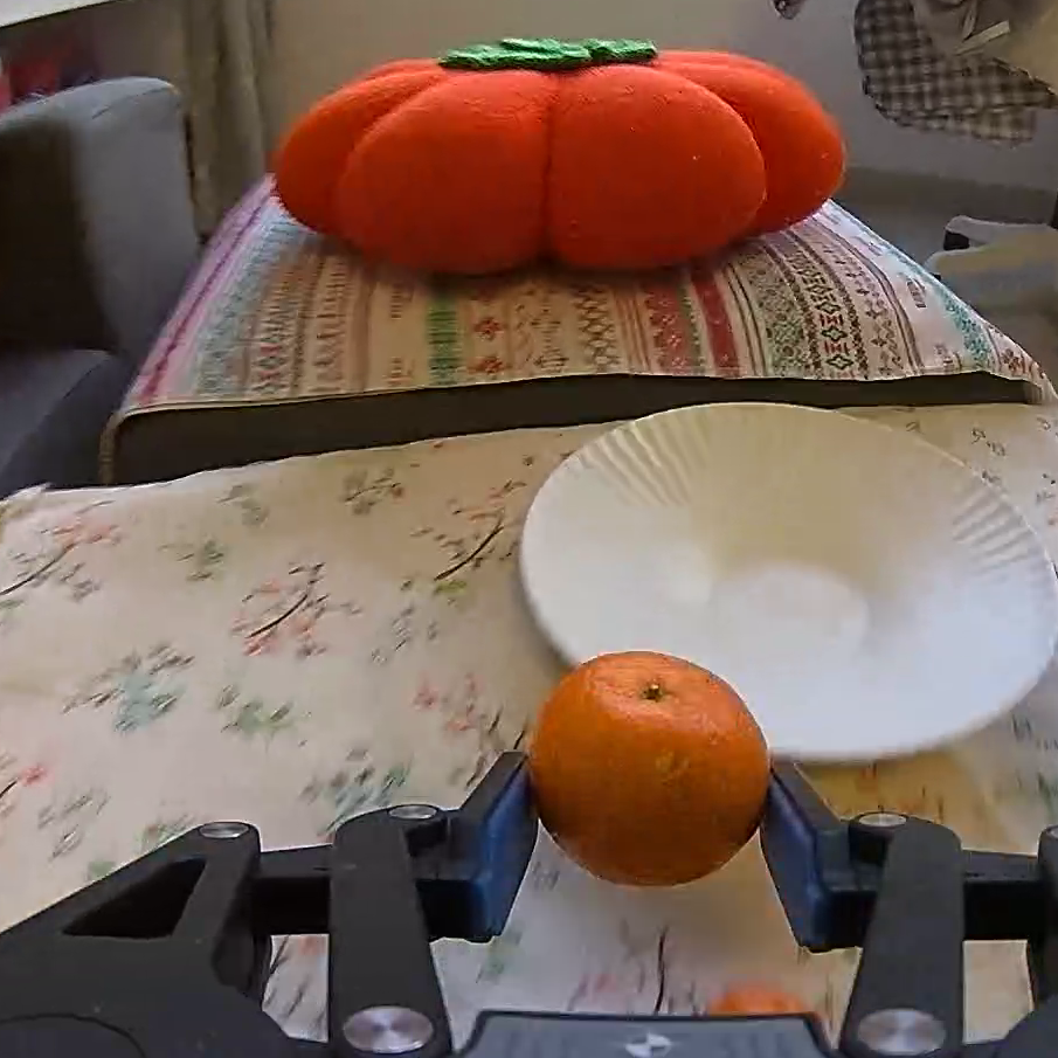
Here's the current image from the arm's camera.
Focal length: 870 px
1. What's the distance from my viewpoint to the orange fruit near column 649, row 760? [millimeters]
Roughly 125 millimeters from the viewpoint.
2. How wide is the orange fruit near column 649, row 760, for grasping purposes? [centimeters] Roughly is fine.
Around 4 centimeters, I'd say.
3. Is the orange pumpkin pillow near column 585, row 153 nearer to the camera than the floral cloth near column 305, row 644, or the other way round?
The floral cloth is in front.
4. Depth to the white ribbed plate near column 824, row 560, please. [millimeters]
Looks like 378 millimeters.
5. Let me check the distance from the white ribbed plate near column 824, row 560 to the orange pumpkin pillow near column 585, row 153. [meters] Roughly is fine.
I get 0.24 meters.
